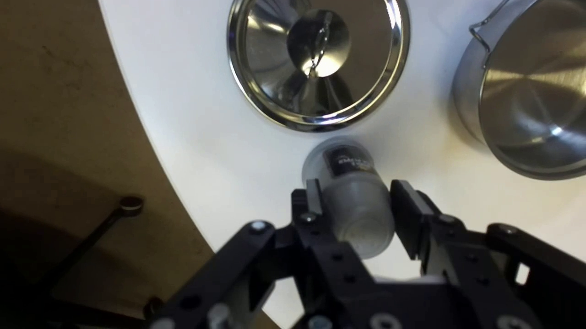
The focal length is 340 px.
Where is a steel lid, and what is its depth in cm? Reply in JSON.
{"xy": [318, 49], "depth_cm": 19.0}
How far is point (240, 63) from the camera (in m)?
0.194
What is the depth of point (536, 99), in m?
0.196
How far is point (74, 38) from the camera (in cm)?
97.5
